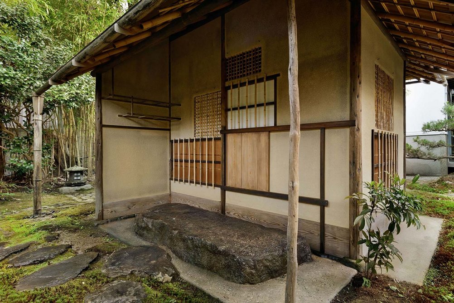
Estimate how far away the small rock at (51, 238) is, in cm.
370.5
